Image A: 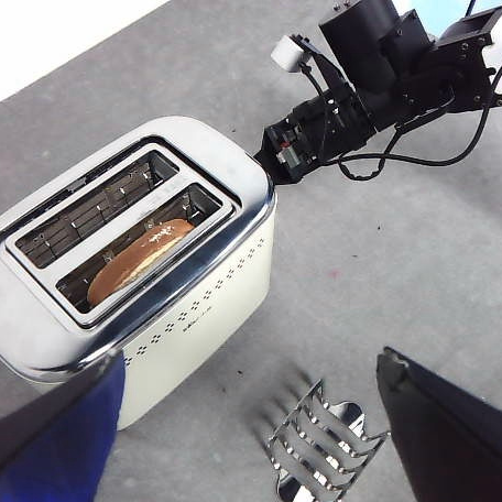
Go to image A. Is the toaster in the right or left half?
left
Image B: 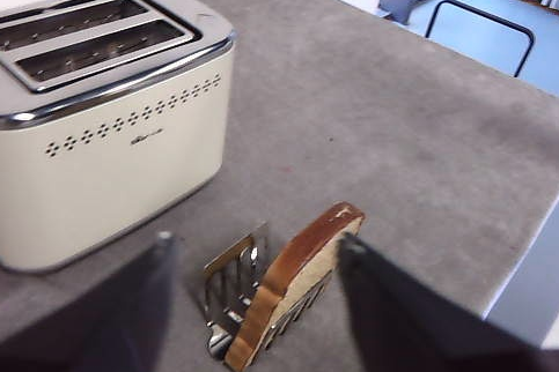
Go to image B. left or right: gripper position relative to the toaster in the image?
right
